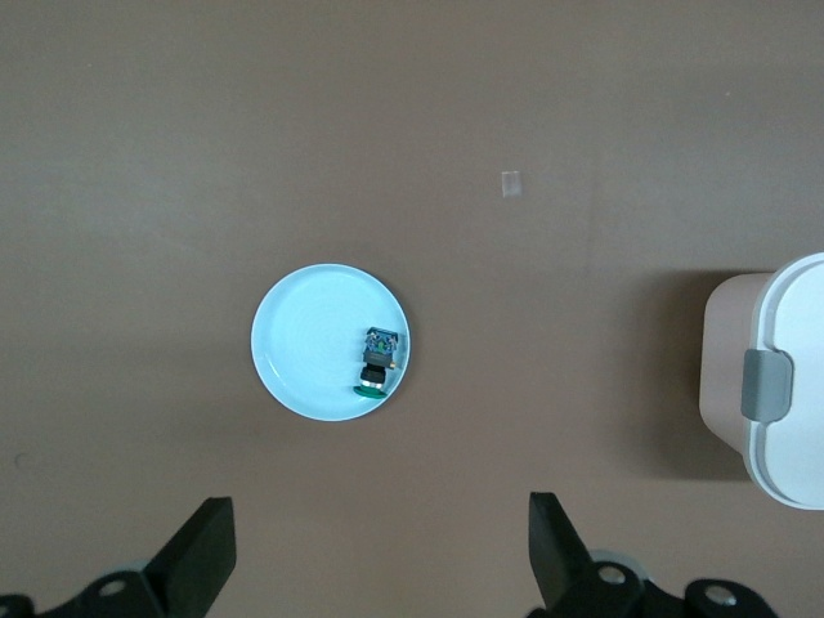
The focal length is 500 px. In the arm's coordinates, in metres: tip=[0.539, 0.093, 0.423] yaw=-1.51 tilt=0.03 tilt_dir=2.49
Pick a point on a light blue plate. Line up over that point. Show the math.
Light blue plate: pixel (316, 316)
Where the gripper would land: (415, 326)
Gap right in the image ≈ -0.116 m
Gap up in the image ≈ 0.015 m
Image right, in the arm's axes = (cos(yaw), sin(yaw)) = (cos(-1.51), sin(-1.51)) = (0.061, -0.998)
Image up, in the arm's axes = (-sin(yaw), cos(yaw)) = (0.998, 0.061)
Move = gap right × image right + gap up × image up = -0.116 × (0.061, -0.998) + 0.015 × (0.998, 0.061) = (0.008, 0.117) m
Target = tip + move = (0.539, 0.093) + (0.008, 0.117) = (0.547, 0.210) m
Distance to move = √(0.008² + 0.117²) = 0.117 m
Lined up already (within 0.02 m)? 0.117 ≥ 0.02, so no
